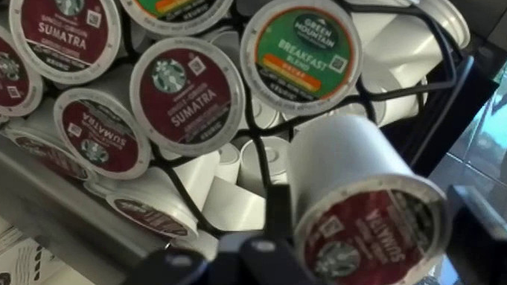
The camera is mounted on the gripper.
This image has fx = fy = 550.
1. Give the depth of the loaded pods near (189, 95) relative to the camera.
~22.6 centimetres.
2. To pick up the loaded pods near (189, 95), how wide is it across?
~4.8 centimetres.
